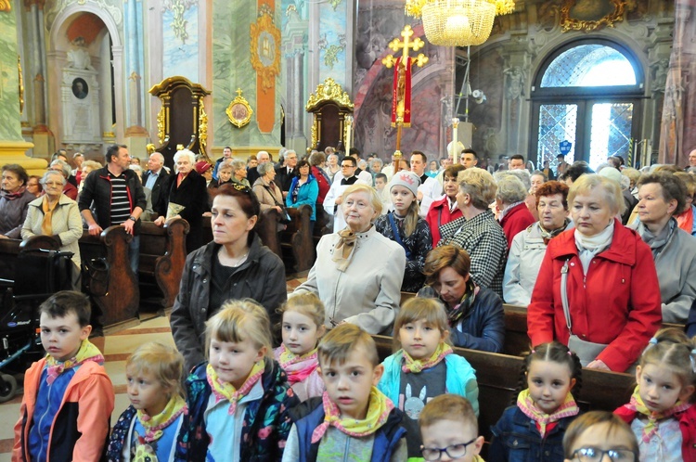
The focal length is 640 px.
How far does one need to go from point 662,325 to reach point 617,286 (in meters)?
0.59

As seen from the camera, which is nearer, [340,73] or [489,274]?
[489,274]

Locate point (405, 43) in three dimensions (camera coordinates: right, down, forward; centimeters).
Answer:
(85, -280, 946)

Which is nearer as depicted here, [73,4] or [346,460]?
[346,460]

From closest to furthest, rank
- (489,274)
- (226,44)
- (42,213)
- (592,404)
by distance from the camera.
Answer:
(592,404), (489,274), (42,213), (226,44)

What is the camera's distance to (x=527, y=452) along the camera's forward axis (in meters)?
2.26

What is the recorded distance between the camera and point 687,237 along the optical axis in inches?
133

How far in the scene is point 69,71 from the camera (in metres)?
16.2

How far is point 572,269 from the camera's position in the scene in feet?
9.55

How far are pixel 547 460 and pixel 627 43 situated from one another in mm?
16536

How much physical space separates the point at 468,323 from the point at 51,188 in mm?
4025

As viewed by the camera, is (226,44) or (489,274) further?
(226,44)

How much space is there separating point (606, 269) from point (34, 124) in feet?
53.0

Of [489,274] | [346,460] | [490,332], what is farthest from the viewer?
[489,274]

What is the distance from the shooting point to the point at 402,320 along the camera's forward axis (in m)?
2.57

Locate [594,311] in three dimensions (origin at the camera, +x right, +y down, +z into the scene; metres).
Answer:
(1.11, 0.36, 2.86)

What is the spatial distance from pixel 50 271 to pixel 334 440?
360 centimetres

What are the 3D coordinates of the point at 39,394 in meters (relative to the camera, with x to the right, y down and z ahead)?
(-1.35, 0.71, 2.77)

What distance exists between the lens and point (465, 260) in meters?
3.07

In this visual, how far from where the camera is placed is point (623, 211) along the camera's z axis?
297cm

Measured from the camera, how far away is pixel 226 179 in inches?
304

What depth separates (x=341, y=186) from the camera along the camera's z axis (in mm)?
7473

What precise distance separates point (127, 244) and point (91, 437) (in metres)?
3.76
